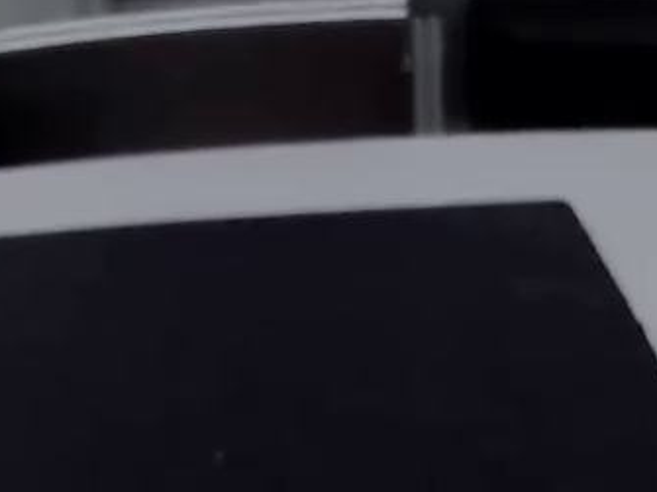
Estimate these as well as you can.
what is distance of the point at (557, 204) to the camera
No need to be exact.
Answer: 892 millimeters.
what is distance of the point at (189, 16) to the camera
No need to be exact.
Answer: 1678 millimeters.
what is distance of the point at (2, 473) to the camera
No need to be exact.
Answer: 534 millimeters.
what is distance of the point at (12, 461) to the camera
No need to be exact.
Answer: 546 millimeters.
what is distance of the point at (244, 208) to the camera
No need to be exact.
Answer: 948 millimeters.
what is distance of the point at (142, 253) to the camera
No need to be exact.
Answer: 830 millimeters.
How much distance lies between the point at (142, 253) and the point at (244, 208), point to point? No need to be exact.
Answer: 142 millimeters.
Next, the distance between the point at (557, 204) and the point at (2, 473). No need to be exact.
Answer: 531 millimeters.
